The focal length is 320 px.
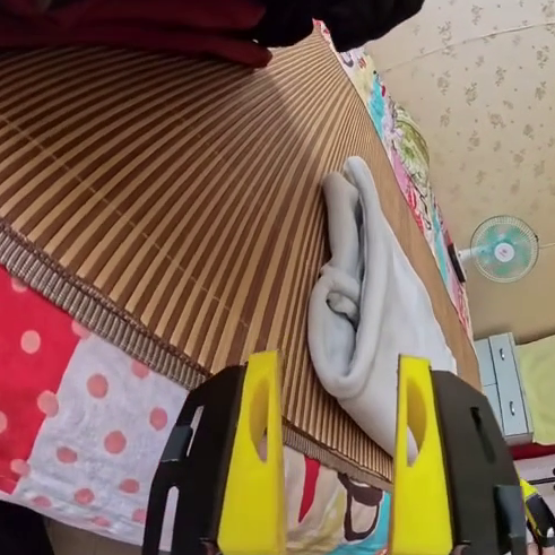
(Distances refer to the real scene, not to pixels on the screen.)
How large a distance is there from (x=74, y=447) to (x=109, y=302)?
0.06 meters

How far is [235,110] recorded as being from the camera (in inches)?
11.61

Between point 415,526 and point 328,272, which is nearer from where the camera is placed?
point 415,526

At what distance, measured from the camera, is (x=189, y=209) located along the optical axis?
20.2 cm

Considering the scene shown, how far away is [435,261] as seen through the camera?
3.658ft

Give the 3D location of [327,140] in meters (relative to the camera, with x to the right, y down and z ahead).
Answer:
(0.068, -0.213, 0.480)

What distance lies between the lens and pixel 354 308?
293 millimetres

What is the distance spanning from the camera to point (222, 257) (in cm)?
20.9

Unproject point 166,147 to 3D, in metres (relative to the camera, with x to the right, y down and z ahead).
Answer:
(-0.074, -0.088, 0.205)

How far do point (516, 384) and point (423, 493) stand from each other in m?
2.75

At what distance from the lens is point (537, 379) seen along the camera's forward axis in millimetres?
1974

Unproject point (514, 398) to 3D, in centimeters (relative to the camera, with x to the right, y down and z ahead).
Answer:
(183.5, 85.9, 188.9)

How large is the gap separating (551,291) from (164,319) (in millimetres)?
2790

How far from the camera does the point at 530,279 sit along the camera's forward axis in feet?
6.29

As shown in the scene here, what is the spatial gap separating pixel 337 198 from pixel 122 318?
29.9 centimetres

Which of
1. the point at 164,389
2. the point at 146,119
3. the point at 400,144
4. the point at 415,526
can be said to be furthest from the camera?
the point at 400,144

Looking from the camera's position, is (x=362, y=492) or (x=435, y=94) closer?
(x=362, y=492)

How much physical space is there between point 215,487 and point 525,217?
2270 millimetres

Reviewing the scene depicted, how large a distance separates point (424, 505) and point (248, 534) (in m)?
0.04

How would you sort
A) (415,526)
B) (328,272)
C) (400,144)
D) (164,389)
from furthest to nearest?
(400,144) → (328,272) → (164,389) → (415,526)

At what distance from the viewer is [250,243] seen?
239 millimetres

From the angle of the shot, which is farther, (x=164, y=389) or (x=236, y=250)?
(x=236, y=250)

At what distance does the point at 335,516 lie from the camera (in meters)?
0.21
